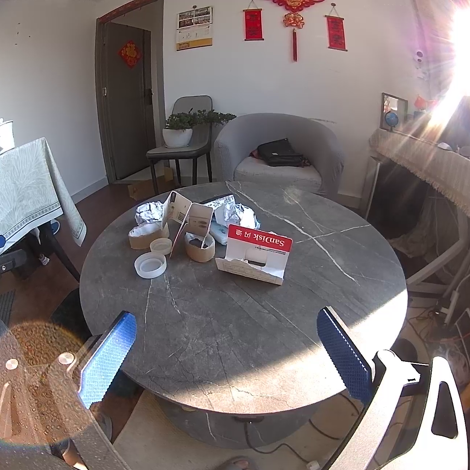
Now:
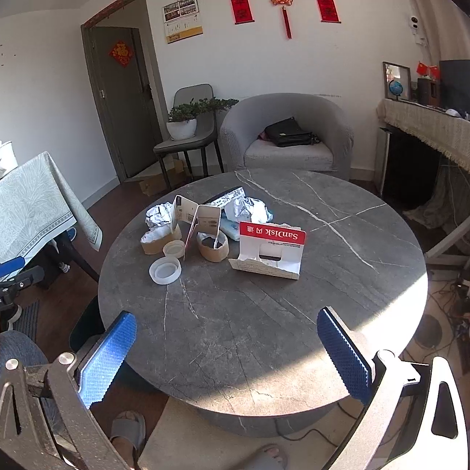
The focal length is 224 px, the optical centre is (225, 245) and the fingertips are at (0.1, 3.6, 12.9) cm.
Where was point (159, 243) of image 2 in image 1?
[146, 239]
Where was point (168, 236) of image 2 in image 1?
[157, 232]
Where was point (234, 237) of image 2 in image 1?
[222, 240]
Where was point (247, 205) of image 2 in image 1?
[237, 211]
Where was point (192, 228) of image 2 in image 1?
[181, 227]
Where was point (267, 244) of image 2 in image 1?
[253, 249]
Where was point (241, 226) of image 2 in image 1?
[231, 229]
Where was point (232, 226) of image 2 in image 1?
[220, 230]
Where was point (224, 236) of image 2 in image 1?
[212, 239]
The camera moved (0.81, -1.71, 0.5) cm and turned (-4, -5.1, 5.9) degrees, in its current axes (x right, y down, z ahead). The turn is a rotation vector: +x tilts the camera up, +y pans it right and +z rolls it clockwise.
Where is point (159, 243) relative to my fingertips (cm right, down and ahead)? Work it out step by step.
In image 1: (146, 239)
Lens distortion: small
Corrected for the turn = (146, 239) rotated by (4, 5.1, -5.9) degrees = (167, 231)
Parallax in y = 231 - 243 = -12 px
Pixels from centre = 231 - 245 = -14 px
Depth = (focal length · move down - pixels from centre · move ahead) / parallax = (224 · (-1.71) - (-14) · 0.5) / (-12) = (-383.04 - (-7)) / (-12) = -376.04 / (-12) = 31.3 cm
Right of the camera ≈ -9.6 cm
Down from the camera ≈ -0.2 cm
From the fingertips = (right, down, depth) - fingertips = (-9.6, -0.2, 31.3) - (0.1, 3.6, 12.9) = (-9.7, -3.8, 18.4) cm
Would the fingertips close on that exact spot? no
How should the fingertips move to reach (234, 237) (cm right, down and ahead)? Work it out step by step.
In image 1: (222, 240)
Lens distortion: small
Corrected for the turn = (222, 240) rotated by (4, 5.1, -5.9) degrees = (241, 224)
Parallax in y = 224 - 237 = -13 px
Pixels from centre = 224 - 245 = -21 px
Depth = (focal length · move down - pixels from centre · move ahead) / parallax = (224 · (-1.71) - (-21) · 0.5) / (-13) = (-383.04 - (-10.5)) / (-13) = -372.54 / (-13) = 28.7 cm
Right of the camera = (x - centre x) · depth / focal length = (234 - 225) · 28.7 / 224 = 1.2 cm
Down from the camera = (y - centre y) · depth / focal length = (237 - 245) · 28.7 / 224 = -1.0 cm
From the fingertips = (right, down, depth) - fingertips = (1.2, -1.0, 28.7) - (0.1, 3.6, 12.9) = (1.1, -4.6, 15.8) cm
Would the fingertips close on that exact spot? no
